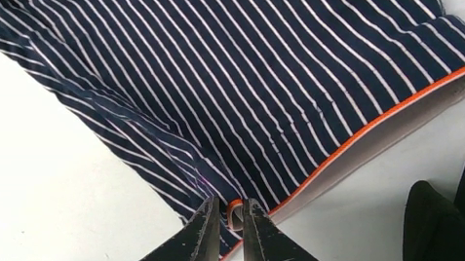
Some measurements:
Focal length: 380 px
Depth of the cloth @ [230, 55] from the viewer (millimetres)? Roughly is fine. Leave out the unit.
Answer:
192
